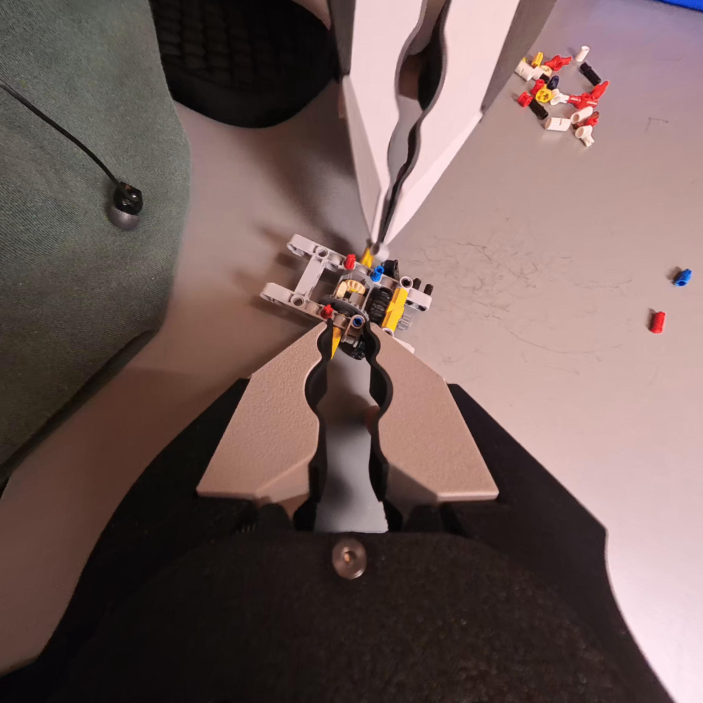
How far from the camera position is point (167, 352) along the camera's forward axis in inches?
6.35

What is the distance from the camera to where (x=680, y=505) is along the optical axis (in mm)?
157

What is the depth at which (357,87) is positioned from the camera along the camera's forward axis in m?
0.118

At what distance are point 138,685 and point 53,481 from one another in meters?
0.152

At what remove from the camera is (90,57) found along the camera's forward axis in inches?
5.28

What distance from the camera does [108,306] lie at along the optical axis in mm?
141

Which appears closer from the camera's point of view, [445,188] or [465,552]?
[465,552]

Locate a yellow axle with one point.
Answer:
(335, 340)

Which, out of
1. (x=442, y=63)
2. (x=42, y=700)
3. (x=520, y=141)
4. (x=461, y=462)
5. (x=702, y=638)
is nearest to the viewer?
(x=42, y=700)

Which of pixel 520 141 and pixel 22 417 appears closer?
pixel 22 417

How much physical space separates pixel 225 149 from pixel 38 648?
28.0 centimetres

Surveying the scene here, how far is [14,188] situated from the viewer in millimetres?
114

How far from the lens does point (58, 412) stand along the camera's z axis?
0.146 meters

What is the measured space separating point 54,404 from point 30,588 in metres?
0.077

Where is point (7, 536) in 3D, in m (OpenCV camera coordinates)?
(-0.152, 0.082, 0.130)

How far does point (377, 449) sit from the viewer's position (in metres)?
0.077

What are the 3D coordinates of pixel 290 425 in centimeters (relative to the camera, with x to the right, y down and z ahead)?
(-1.6, 2.0, 7.9)

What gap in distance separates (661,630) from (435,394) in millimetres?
176

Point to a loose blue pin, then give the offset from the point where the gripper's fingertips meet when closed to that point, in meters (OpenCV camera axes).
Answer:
(683, 276), offset (0.223, -0.036, 0.045)
